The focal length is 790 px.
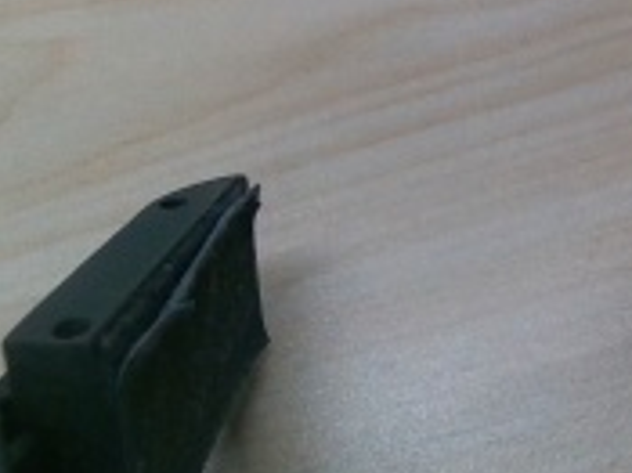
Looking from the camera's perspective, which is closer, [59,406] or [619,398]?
[59,406]

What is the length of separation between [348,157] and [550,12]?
42 millimetres

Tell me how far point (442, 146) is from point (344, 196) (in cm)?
1.7

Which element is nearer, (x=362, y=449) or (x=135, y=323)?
(x=135, y=323)

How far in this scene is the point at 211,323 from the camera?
3.25 inches

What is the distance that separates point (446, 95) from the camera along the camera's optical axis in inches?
4.75

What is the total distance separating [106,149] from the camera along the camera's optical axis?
126 mm

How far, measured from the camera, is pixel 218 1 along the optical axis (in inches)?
5.34

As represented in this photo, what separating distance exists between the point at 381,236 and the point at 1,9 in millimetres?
78

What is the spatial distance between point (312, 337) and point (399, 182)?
2.6 cm

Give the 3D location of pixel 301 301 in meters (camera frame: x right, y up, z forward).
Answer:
(-0.001, -0.009, 0.111)

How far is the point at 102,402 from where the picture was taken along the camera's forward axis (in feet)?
0.216

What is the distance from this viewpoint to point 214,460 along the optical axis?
10.5 cm

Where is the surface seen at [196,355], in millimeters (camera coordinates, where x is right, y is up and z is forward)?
(-11, -11, 80)

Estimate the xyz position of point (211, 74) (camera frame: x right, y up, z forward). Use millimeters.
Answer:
(-16, 26, 129)

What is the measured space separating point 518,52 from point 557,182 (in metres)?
0.024

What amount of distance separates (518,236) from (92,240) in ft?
0.199

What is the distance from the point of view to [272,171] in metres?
0.120

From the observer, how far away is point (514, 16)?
4.91 inches

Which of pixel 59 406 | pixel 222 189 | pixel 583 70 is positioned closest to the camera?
pixel 59 406

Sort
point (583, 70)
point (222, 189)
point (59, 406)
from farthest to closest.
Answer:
point (583, 70)
point (222, 189)
point (59, 406)

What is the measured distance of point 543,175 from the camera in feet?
0.368

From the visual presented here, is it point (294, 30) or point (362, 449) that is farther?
point (294, 30)
